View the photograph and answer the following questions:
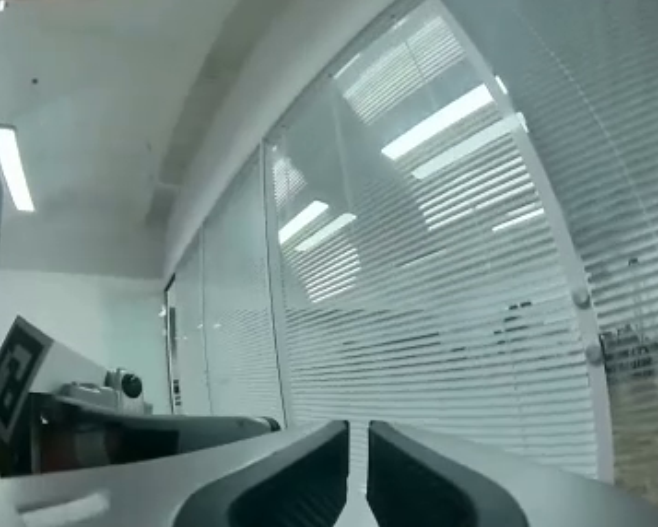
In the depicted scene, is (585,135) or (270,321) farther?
(270,321)

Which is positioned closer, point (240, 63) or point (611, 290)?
point (611, 290)

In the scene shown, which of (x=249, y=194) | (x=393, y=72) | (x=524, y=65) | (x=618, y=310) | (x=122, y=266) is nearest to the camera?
(x=618, y=310)

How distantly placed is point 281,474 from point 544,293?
0.540 m

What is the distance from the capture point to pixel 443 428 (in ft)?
1.741

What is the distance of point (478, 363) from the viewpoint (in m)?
0.498

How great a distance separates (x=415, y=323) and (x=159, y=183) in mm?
3516

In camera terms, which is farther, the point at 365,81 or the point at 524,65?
the point at 365,81

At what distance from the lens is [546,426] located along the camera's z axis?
0.365 meters

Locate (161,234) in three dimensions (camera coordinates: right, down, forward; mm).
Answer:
(-2471, -455, 3886)

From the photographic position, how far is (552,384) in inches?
14.87

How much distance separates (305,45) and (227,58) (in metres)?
1.127

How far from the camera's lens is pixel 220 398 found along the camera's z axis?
5.170ft

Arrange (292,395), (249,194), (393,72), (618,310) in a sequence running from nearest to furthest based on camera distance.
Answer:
(618,310) → (393,72) → (292,395) → (249,194)

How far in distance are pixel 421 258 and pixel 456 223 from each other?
0.116 meters

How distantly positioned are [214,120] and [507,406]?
2.796 meters

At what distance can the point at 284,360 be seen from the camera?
105.8 cm

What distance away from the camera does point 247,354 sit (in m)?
1.286

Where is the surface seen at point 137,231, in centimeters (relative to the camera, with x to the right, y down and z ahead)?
(-275.5, -50.8, 369.5)

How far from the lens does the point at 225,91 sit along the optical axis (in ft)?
7.274

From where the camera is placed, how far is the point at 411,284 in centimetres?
64.7

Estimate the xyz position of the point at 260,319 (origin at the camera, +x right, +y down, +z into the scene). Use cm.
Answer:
(-30.4, 24.4, 120.7)

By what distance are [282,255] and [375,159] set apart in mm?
531
